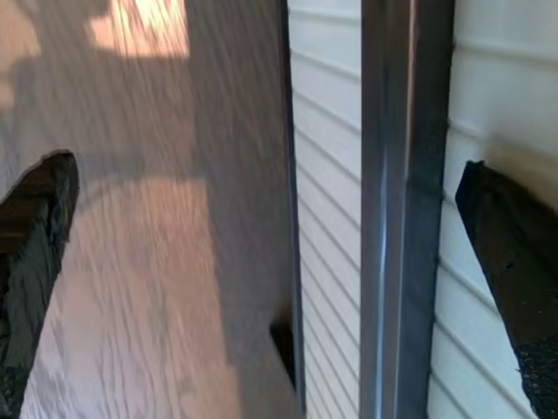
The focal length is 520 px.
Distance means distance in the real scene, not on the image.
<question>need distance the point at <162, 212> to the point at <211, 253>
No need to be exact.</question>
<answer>6 cm</answer>
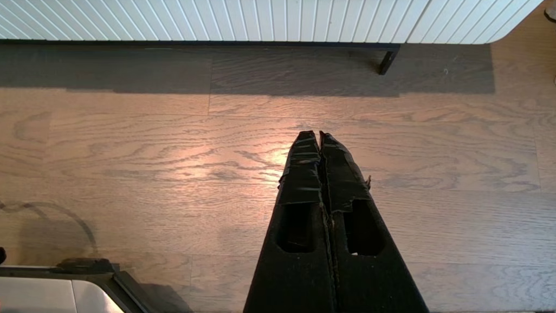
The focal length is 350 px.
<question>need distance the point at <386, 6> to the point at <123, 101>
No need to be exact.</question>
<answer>51 cm</answer>
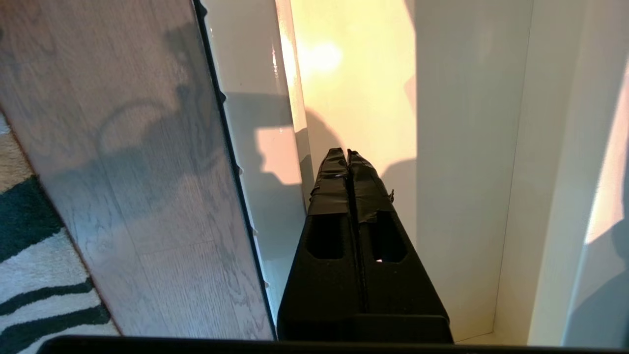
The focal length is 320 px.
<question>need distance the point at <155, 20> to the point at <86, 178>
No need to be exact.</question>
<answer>26 cm</answer>
